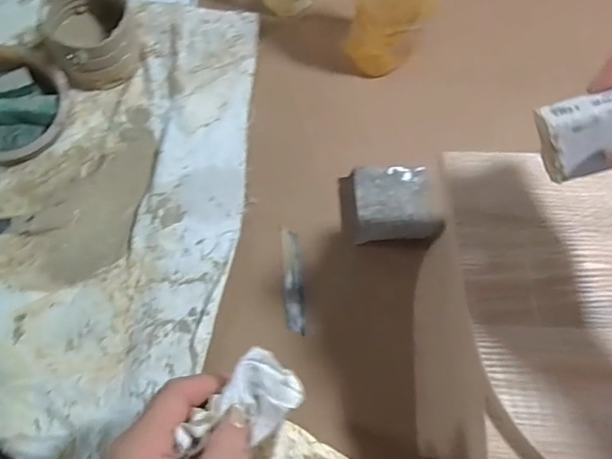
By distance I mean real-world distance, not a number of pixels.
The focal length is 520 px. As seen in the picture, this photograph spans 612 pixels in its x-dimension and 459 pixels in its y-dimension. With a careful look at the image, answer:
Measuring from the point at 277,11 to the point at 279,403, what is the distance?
1.475 ft

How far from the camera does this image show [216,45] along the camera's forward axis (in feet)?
1.809

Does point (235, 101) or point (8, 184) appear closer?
point (8, 184)

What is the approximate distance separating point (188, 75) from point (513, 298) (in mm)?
371

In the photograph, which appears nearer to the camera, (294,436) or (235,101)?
(294,436)

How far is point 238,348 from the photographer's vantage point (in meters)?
0.451

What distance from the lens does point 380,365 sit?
1.551ft

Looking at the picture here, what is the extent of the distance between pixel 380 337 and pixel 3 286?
0.343 meters

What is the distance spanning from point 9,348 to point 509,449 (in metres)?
0.389

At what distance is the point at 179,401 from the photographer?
30.2cm

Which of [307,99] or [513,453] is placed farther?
[307,99]

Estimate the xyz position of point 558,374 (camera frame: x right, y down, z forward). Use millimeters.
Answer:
(150, 87, 345)

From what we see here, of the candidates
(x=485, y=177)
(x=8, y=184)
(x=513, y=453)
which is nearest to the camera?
(x=513, y=453)

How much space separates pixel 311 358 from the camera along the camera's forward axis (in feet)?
1.524

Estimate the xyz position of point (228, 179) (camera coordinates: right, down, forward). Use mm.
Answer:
(-78, -49, 501)

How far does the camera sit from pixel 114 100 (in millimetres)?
536

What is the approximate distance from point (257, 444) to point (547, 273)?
21.5 cm

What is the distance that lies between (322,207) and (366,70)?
6.46 inches

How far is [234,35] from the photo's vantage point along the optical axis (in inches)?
21.93

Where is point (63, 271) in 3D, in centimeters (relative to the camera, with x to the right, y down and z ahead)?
(-22.5, 3.9, 45.7)

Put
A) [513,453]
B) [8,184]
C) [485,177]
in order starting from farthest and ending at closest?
[8,184] > [485,177] > [513,453]

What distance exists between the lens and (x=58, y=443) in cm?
41.6

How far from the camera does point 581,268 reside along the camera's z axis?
14.61 inches
